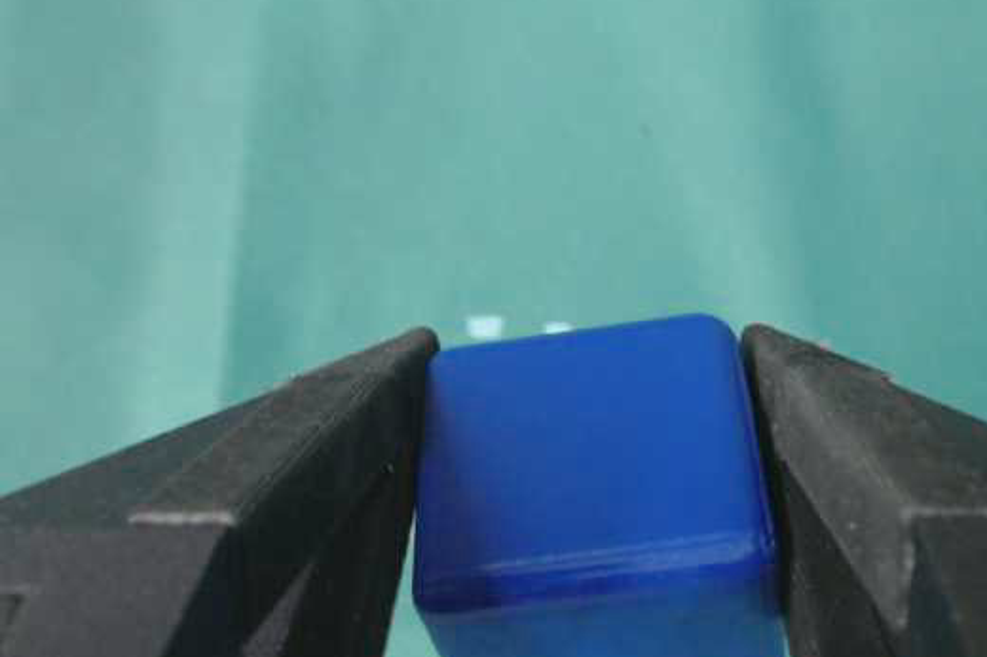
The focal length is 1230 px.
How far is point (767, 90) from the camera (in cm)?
37.8
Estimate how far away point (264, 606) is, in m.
0.097
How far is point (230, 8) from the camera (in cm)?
36.9
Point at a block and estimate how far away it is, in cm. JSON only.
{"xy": [591, 502], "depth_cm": 13.3}
